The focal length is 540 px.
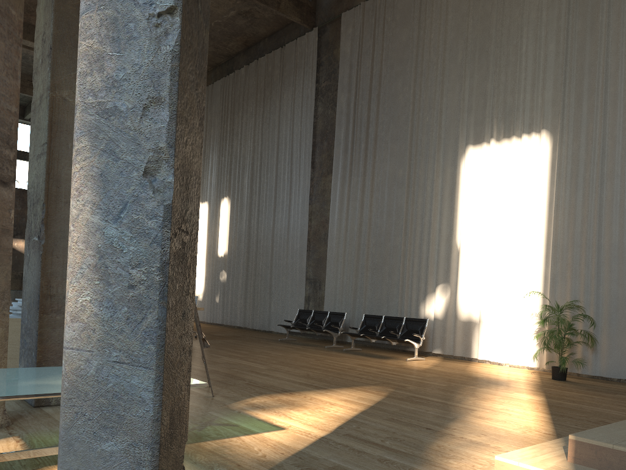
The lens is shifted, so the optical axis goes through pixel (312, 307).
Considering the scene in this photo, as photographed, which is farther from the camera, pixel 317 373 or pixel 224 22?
pixel 224 22

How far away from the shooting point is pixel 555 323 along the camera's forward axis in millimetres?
9084

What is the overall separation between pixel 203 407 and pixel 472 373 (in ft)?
17.6

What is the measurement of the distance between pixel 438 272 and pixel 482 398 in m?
5.35

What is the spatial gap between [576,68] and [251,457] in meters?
9.35

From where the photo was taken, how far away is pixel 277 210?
16143 mm

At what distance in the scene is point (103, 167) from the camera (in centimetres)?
165

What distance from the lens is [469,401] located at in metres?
6.27

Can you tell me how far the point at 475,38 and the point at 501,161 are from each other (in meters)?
2.74

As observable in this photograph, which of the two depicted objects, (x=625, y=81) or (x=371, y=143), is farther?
(x=371, y=143)

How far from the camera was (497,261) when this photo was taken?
10.5 metres

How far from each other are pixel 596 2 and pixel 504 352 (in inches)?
248

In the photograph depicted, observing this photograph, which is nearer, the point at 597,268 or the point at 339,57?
the point at 597,268

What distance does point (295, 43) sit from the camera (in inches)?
620

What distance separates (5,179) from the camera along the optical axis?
13.0ft

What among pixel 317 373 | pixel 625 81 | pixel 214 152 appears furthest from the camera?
pixel 214 152

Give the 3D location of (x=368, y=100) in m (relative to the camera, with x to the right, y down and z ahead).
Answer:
(1.37, -5.14, 13.31)

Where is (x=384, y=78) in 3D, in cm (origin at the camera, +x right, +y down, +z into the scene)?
(172, -555, 1299)

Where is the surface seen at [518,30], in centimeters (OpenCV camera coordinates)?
(394, -531, 1029)

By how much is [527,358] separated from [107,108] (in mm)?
9684

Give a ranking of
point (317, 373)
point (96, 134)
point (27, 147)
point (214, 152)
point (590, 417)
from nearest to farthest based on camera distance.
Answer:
point (96, 134) → point (590, 417) → point (317, 373) → point (214, 152) → point (27, 147)

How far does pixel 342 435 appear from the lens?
436cm

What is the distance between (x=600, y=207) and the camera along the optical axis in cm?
906
